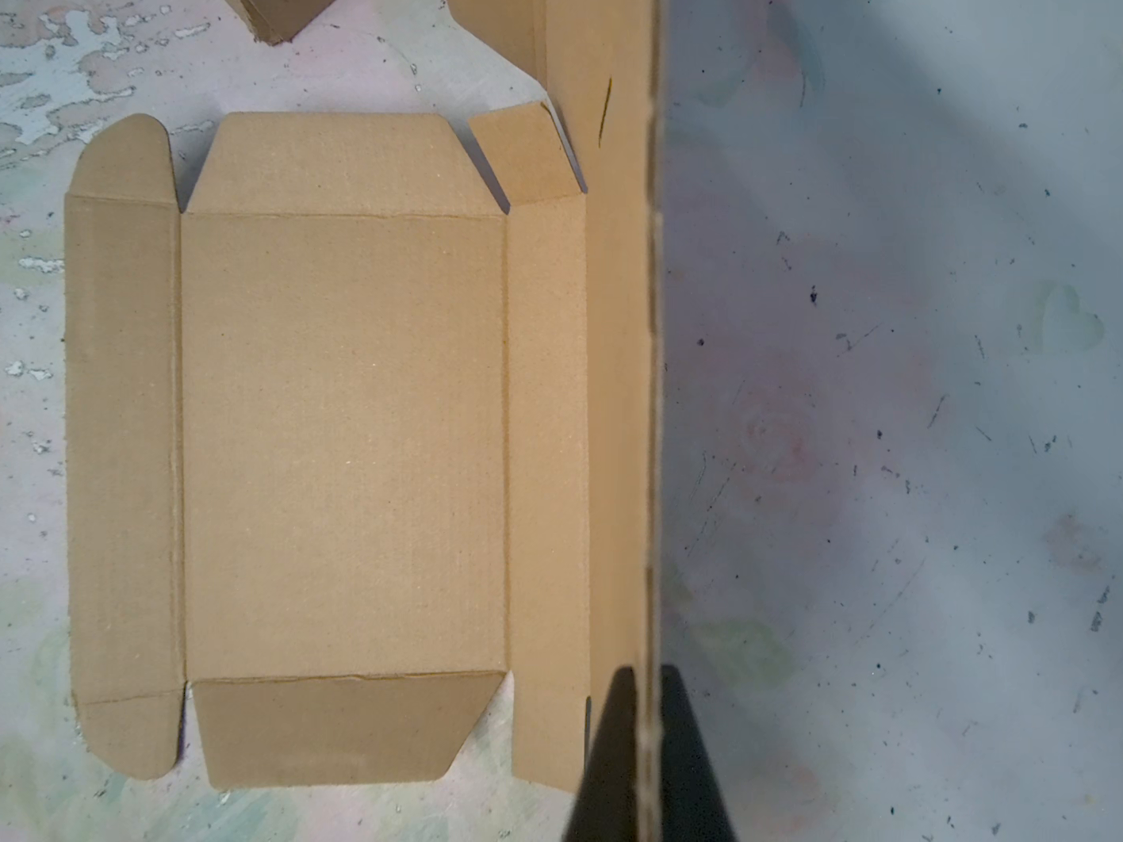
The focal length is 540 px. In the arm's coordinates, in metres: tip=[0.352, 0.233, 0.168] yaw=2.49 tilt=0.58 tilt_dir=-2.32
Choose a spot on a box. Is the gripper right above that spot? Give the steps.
Box: at (365, 361)
Going straight down, the gripper lands at: (614, 545)
Offset right in the picture ~ -0.108 m
Offset up in the picture ~ 0.077 m
Picture right, in the arm's axes = (cos(yaw), sin(yaw)) = (cos(2.49), sin(2.49)) = (-0.795, 0.606)
Picture up, in the arm's axes = (-sin(yaw), cos(yaw)) = (-0.606, -0.795)
Move = offset right * picture right + offset up * picture up = -0.108 * (-0.795, 0.606) + 0.077 * (-0.606, -0.795) = (0.039, -0.127) m
New position = tip + move = (0.352, 0.233) + (0.039, -0.127) = (0.391, 0.106) m
Distance to move = sqrt(0.039**2 + (-0.127)**2) = 0.133 m
Lined up (within 0.02 m)? 0.133 >= 0.02, so no
